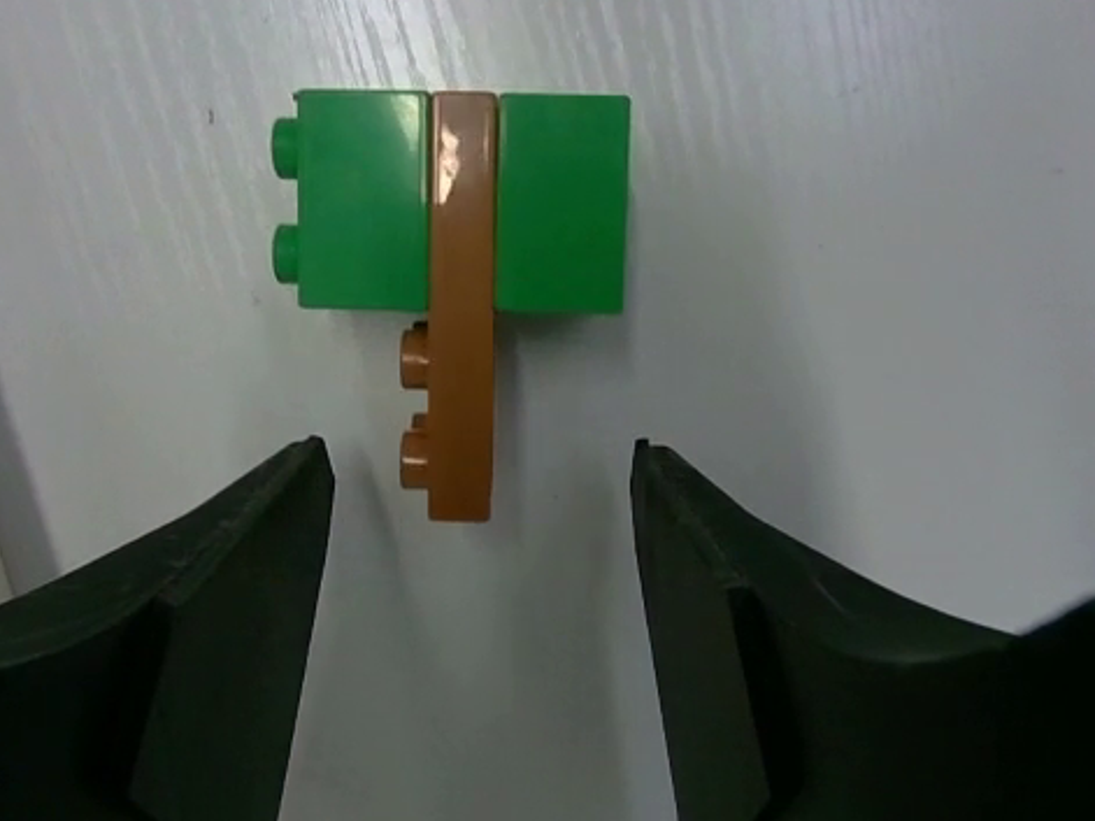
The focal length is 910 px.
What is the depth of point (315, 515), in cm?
14.4
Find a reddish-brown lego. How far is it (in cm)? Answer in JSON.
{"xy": [447, 357], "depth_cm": 12.9}
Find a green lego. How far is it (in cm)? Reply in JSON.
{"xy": [354, 147], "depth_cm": 12.8}
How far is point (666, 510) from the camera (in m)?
0.120
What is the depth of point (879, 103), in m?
0.158
